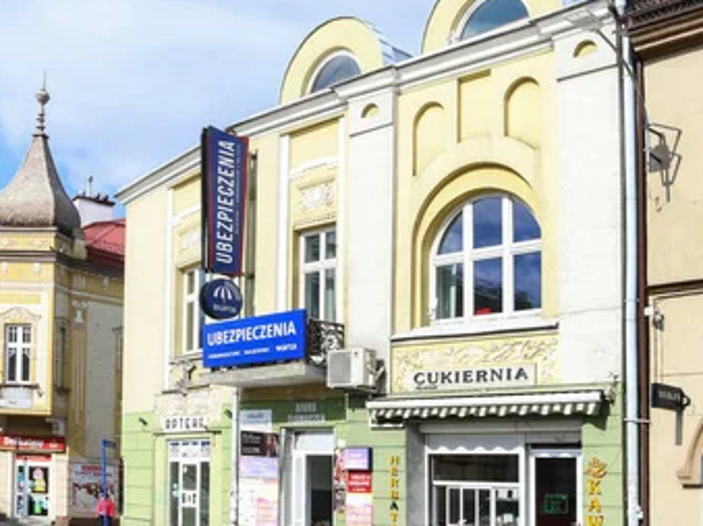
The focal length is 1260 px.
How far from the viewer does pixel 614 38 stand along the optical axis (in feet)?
57.3

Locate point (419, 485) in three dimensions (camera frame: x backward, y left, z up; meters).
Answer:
(-20.08, -1.10, -3.58)

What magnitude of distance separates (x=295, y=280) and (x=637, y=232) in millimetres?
8098

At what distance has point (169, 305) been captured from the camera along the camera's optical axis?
27117 mm

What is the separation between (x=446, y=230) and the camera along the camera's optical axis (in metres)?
20.4

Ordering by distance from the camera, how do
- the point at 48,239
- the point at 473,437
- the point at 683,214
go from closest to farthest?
the point at 683,214 → the point at 473,437 → the point at 48,239

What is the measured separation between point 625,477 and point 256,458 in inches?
333

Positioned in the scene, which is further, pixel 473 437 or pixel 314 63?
pixel 314 63

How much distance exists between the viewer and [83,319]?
43.8 metres

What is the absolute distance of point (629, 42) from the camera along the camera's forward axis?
17.3 meters

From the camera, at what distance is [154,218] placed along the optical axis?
28.4 meters

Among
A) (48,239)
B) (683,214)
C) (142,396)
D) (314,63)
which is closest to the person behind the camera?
(683,214)

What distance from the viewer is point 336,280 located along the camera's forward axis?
2217 cm

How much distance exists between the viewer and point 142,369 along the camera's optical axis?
28457 mm

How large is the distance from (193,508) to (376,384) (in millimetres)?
7442

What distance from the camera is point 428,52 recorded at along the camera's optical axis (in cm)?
2058

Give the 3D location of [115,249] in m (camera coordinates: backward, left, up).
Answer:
(-47.57, 8.89, 0.51)

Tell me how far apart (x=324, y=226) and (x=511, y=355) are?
5.36 m

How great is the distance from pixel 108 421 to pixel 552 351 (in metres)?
28.4

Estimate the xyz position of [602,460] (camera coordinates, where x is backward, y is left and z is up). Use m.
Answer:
(-17.06, -3.43, -2.71)

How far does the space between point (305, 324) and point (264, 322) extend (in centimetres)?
103

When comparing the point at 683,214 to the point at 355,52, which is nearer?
the point at 683,214

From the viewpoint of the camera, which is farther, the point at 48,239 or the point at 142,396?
the point at 48,239
